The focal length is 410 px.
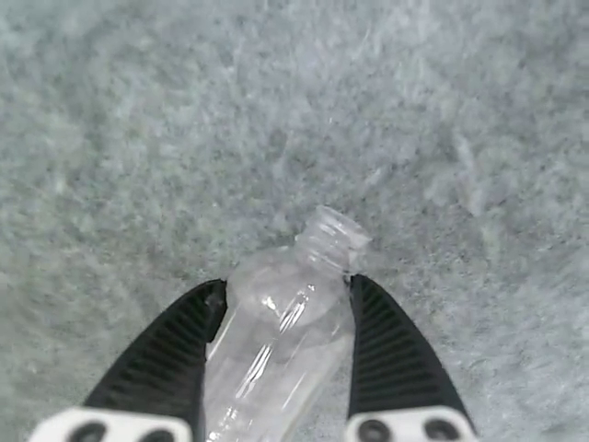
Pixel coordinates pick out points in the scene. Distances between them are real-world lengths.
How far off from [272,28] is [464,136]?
2.47 inches

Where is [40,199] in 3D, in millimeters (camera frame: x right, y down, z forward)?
(-75, -6, 119)

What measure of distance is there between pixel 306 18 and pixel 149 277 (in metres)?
0.090

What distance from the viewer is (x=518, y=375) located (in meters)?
0.163

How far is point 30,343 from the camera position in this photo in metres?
0.138

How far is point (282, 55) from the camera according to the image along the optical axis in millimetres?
110

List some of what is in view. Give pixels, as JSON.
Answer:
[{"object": "capless bottle", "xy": [276, 350]}]

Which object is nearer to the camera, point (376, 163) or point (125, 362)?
point (125, 362)

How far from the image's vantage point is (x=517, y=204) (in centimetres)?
13.4

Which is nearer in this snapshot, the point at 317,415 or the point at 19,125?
the point at 19,125

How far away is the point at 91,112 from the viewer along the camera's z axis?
112 mm

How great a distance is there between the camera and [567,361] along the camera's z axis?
164 mm

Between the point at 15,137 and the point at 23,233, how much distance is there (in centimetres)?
2.9

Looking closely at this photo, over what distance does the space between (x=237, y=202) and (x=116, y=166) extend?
0.115 ft

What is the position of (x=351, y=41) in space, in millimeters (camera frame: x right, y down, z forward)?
(13, -48, 110)

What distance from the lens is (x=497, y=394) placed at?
6.55 inches

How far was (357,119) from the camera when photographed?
118mm
